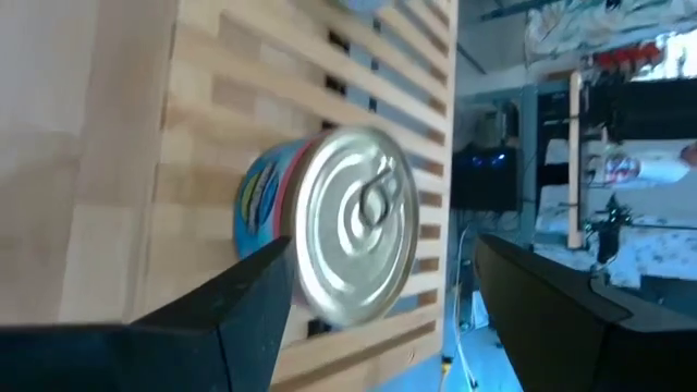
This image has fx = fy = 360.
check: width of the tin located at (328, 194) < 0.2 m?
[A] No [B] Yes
[B] Yes

